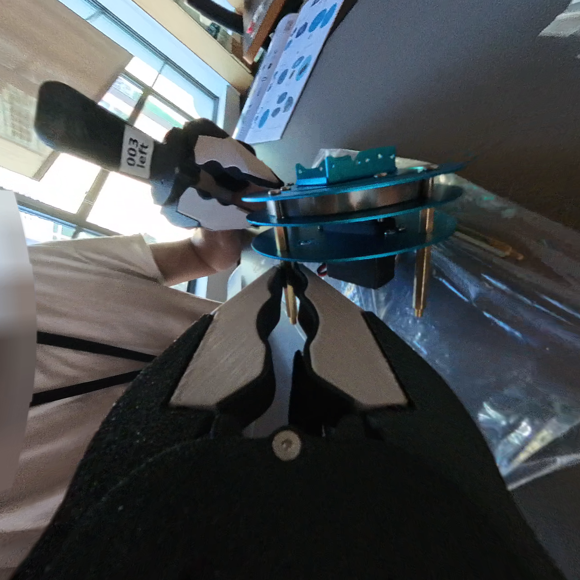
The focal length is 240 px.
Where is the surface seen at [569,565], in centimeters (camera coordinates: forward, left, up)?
(8.6, -9.9, -9.7)

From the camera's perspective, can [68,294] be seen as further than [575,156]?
Yes

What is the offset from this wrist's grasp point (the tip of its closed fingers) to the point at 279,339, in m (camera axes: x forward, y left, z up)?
(0.104, 0.010, -0.067)

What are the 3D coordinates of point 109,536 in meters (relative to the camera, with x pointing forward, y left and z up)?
(0.040, 0.030, -0.041)

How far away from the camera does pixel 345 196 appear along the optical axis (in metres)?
0.10

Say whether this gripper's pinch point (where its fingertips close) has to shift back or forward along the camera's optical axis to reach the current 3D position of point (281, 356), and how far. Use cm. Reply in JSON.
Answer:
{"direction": "forward", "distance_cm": 9.3}

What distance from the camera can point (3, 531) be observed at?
0.825 feet

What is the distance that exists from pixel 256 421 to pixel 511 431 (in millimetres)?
204

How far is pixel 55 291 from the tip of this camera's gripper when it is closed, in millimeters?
388

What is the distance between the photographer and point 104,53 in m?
2.45

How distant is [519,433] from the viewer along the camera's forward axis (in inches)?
4.12

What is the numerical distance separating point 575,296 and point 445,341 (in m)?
0.05

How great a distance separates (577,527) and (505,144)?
18.0 cm

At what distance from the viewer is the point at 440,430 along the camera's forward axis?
5.8 centimetres

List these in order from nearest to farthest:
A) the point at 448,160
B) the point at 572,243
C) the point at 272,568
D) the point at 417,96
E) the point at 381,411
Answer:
the point at 272,568 < the point at 381,411 < the point at 572,243 < the point at 448,160 < the point at 417,96

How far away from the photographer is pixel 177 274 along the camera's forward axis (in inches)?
18.69

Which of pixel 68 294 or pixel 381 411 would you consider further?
pixel 68 294

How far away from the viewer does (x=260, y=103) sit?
1.815 feet

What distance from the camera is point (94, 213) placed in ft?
6.25

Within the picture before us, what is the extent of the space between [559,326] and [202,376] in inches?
5.73

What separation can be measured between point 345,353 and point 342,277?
77 millimetres

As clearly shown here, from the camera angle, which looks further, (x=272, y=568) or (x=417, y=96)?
(x=417, y=96)

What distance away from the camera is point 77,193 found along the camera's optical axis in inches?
73.56

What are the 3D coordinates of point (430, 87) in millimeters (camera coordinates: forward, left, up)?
(197, -113, 164)

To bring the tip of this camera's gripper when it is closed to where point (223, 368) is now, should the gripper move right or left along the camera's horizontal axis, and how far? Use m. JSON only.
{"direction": "left", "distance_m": 0.019}

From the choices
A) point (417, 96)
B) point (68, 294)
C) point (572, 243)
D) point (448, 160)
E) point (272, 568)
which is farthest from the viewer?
point (68, 294)

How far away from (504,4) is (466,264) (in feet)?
0.63
